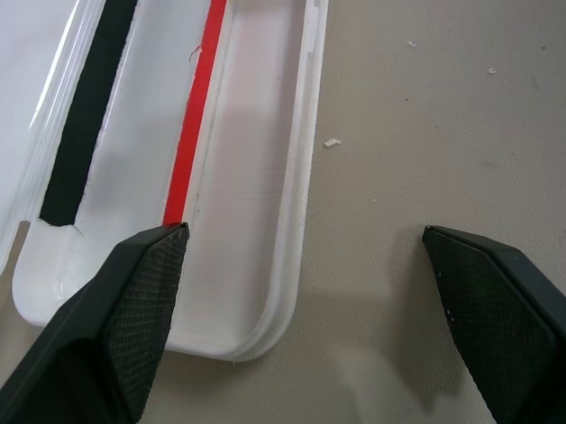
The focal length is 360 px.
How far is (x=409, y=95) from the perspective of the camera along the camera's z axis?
0.11m

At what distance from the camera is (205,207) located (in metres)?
0.12

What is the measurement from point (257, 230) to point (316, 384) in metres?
0.05

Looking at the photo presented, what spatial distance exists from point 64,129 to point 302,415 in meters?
0.12

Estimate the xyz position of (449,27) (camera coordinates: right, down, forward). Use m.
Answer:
(0.056, -0.062, 0.118)

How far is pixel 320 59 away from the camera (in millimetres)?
121

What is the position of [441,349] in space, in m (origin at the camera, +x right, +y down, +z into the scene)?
(0.041, 0.036, 0.091)

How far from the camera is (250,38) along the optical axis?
0.13m

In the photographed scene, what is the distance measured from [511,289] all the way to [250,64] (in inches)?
4.26

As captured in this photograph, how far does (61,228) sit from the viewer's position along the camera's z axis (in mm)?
122

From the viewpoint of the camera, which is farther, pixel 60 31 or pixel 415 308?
pixel 60 31

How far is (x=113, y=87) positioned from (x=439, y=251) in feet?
0.41

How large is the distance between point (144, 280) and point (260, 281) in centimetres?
3.8

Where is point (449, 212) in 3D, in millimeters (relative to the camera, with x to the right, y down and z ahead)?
(48, 0, 103)

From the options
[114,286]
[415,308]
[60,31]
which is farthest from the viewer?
[60,31]

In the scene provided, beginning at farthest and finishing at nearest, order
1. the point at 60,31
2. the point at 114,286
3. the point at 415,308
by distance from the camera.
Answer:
the point at 60,31
the point at 415,308
the point at 114,286

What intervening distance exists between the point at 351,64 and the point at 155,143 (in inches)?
2.98

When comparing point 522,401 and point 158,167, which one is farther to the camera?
point 158,167

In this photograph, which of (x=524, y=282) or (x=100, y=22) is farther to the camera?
(x=100, y=22)

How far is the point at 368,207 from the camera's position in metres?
0.11

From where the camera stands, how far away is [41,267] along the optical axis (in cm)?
11.6

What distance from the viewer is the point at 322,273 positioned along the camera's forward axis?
0.10 m

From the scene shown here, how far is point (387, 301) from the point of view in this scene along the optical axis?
9.8 cm
